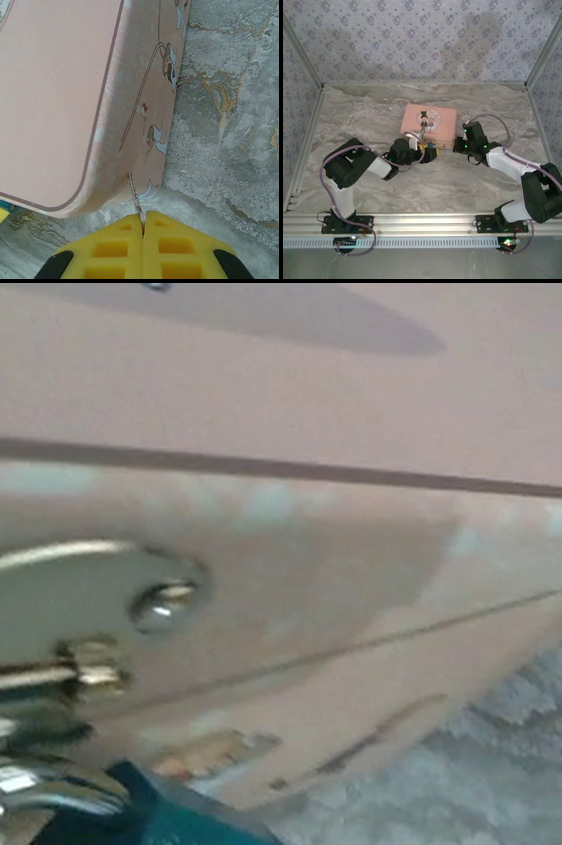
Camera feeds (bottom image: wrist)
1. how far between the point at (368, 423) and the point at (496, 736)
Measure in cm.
15.8 centimetres
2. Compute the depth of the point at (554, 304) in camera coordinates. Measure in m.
0.133 metres
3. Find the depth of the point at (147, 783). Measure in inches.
3.0 inches
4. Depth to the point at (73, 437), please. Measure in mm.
61 millimetres
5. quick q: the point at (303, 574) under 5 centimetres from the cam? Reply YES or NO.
NO
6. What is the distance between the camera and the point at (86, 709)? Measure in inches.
3.2 inches
